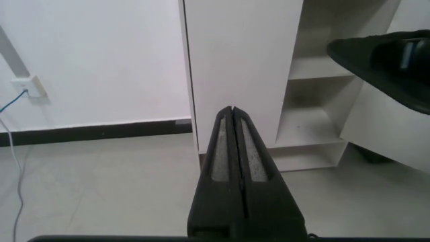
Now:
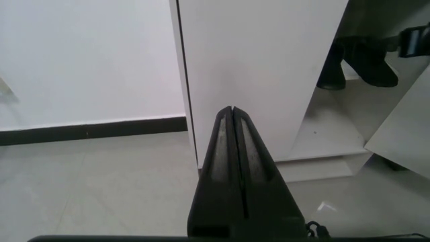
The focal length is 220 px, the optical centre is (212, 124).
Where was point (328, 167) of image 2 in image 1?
[312, 159]
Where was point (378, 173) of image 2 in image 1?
[356, 164]
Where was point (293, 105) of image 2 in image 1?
[272, 94]
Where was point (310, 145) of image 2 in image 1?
[293, 136]
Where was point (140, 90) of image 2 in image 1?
[151, 94]
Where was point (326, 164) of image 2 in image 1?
[310, 156]
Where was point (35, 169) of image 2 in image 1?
[58, 162]
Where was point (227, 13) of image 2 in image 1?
[218, 23]
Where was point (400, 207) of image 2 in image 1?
[375, 190]
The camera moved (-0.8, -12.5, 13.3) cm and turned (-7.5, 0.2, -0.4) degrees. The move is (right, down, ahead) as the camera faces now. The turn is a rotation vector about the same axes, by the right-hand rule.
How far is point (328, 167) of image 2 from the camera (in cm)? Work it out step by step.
Match in image 1: (312, 159)
Lens distortion: small
Corrected for the turn = (312, 159) rotated by (7.5, -0.2, 0.4) degrees = (310, 131)
Disparity in y = 131 − 167 = -36 px
Pixels from centre = 131 − 124 = 7 px
Depth = (focal length × move down − pixels from centre × move ahead) / disparity = (220 × (-12.5) − 7 × 13.3) / (-36) = (-2750 − 93.1) / (-36) = -2843.1 / (-36) = 79.0 cm
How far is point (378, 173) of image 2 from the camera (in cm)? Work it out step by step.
Match in image 1: (356, 164)
Lens distortion: small
Corrected for the turn = (356, 164) rotated by (7.5, -0.2, 0.4) degrees = (353, 136)
Disparity in y = 136 − 173 = -37 px
Pixels from centre = 136 − 124 = 12 px
Depth = (focal length × move down − pixels from centre × move ahead) / disparity = (220 × (-12.5) − 12 × 13.3) / (-37) = (-2750 − 159.6) / (-37) = -2909.6 / (-37) = 78.6 cm
